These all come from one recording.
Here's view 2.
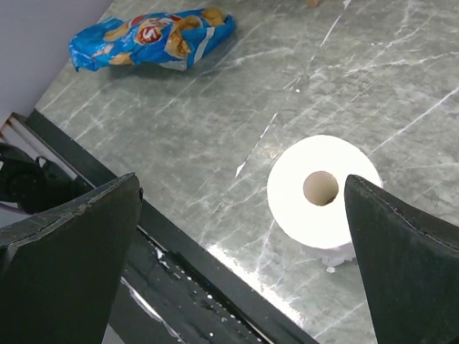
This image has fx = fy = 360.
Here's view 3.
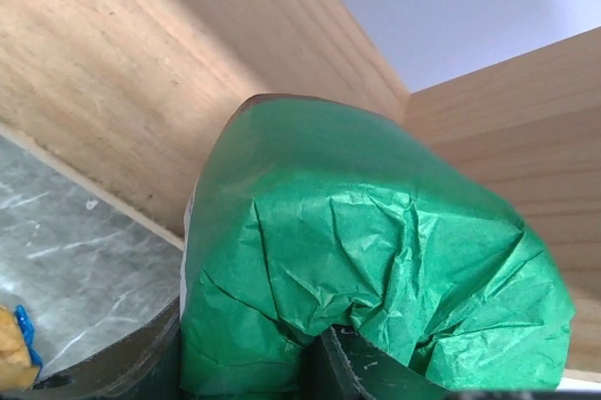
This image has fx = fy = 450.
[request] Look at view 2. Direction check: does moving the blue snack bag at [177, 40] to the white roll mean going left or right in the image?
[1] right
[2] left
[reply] 1
